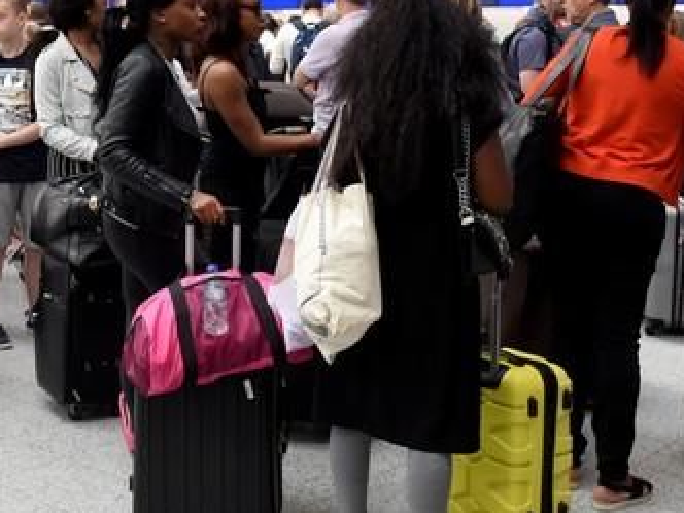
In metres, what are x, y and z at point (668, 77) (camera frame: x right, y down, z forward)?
(0.91, -0.50, 3.57)

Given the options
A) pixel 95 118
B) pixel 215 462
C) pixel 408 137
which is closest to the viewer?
pixel 408 137

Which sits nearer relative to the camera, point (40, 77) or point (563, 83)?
point (563, 83)

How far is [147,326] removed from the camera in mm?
3161

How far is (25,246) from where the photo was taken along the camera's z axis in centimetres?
564

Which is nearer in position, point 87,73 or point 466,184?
point 466,184

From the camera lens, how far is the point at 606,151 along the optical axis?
360cm

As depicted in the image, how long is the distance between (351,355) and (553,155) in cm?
109

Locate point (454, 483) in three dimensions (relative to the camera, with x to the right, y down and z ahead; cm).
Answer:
(30, 60, 343)

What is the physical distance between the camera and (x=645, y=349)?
5699mm

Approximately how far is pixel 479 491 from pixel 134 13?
165cm

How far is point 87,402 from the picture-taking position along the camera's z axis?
4.49 m

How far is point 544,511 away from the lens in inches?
129

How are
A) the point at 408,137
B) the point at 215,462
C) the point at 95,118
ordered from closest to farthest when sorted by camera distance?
1. the point at 408,137
2. the point at 215,462
3. the point at 95,118

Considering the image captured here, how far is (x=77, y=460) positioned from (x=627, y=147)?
1.97m

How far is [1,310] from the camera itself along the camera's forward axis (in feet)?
20.7

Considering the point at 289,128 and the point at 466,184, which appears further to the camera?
the point at 289,128

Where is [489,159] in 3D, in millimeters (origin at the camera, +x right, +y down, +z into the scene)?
(331, -219, 2867)

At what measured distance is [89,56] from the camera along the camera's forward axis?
4.77m

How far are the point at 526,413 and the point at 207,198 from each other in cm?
99

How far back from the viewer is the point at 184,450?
326 centimetres

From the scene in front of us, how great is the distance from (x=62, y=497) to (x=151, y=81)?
4.09 ft

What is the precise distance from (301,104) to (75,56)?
0.89 metres
